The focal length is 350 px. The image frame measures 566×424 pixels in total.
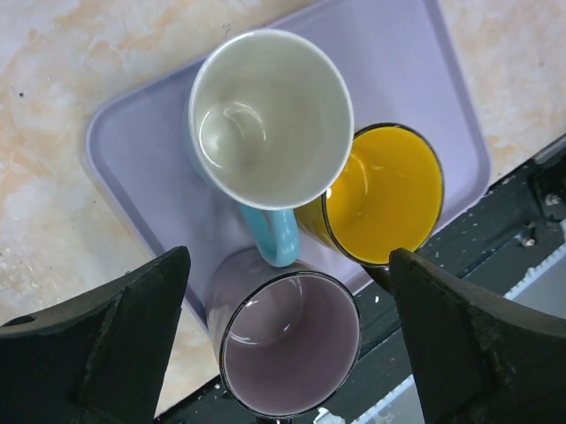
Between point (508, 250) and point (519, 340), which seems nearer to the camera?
point (519, 340)

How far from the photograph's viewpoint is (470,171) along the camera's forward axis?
0.343 m

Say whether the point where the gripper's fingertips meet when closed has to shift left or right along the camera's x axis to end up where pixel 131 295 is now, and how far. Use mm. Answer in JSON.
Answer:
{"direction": "left", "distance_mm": 45}

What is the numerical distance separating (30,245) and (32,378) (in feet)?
0.657

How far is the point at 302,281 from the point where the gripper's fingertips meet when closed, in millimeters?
122

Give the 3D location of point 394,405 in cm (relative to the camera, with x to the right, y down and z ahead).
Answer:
(10.7, 19.2, 34.0)

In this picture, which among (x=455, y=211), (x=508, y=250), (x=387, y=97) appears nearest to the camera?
(x=387, y=97)

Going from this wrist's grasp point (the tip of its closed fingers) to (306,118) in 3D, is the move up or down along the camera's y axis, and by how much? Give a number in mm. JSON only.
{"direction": "up", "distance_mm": 74}

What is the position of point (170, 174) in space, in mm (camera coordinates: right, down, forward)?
(-83, -27, 244)

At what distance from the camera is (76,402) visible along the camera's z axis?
74 millimetres

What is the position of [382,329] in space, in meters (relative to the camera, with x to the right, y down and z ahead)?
(0.090, 0.111, 0.326)

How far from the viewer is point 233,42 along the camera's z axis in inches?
5.77

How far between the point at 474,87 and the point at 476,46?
39mm

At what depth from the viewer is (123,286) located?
3.95 inches

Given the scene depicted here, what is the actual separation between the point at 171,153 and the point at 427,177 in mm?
176

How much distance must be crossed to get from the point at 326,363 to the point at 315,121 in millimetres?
154

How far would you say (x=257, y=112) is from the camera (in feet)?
0.802

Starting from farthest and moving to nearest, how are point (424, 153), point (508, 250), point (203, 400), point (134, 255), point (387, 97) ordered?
point (508, 250) → point (387, 97) → point (203, 400) → point (134, 255) → point (424, 153)

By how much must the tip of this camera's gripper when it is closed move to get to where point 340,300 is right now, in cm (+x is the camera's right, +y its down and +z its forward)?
(3.3, 3.6, 6.8)

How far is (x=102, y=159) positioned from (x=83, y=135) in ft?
0.063

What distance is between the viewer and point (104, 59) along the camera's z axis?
223 mm

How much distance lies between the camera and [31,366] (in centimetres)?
6.1

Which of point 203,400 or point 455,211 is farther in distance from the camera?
point 455,211

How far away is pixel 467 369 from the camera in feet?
0.275

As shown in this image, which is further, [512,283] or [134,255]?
[512,283]

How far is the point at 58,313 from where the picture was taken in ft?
0.265

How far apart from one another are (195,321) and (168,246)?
0.206ft
